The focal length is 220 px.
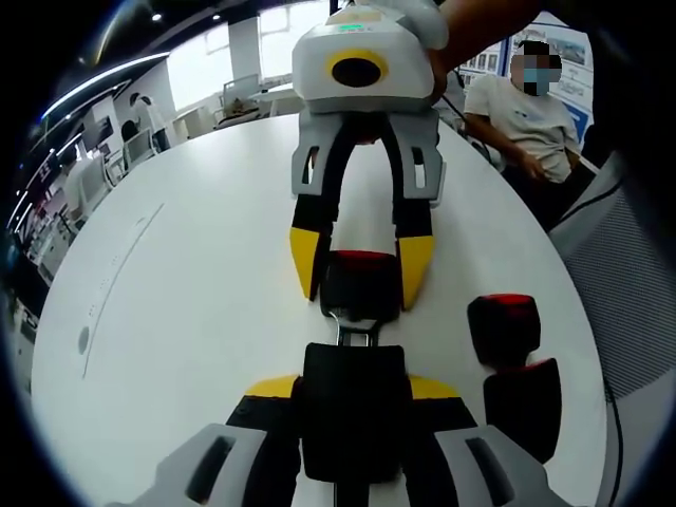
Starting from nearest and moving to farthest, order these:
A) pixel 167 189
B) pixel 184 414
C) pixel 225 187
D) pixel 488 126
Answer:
pixel 184 414 → pixel 225 187 → pixel 167 189 → pixel 488 126

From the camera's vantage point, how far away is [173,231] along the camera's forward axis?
0.223 metres

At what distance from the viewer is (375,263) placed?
15.0cm

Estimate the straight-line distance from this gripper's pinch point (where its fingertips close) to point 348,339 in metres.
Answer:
0.032

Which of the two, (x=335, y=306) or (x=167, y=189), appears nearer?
(x=335, y=306)

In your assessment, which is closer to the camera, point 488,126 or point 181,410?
point 181,410

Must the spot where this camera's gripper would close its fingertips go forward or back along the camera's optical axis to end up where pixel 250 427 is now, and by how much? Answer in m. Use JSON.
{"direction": "back", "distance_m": 0.054}

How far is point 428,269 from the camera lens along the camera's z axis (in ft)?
0.589

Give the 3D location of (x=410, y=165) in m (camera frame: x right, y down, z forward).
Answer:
(0.038, -0.067, 0.125)

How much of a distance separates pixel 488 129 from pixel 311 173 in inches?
35.94

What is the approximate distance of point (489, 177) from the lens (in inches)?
11.47

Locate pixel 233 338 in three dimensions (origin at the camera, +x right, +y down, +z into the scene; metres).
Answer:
(-0.085, 0.049, 0.144)

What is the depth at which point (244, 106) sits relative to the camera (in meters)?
1.782

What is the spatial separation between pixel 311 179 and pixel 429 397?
5.93 inches

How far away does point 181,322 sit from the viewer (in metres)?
0.149

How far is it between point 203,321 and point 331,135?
0.171 meters

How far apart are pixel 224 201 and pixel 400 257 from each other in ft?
0.799

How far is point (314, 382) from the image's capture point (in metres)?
0.099

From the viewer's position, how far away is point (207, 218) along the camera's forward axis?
23.2 centimetres

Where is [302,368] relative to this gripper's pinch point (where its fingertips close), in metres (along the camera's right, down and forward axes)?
(-0.034, 0.003, 0.018)

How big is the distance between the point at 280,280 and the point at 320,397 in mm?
106

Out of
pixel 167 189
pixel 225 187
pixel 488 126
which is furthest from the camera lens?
pixel 488 126

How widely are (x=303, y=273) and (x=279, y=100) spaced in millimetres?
2147

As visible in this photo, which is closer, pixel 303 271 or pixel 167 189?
pixel 303 271

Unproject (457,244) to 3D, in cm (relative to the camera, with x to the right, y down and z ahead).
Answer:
(10.5, -2.7, 19.7)

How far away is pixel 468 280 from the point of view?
0.172 meters

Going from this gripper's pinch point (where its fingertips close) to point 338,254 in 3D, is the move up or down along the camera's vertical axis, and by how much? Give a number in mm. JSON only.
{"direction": "up", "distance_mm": 71}
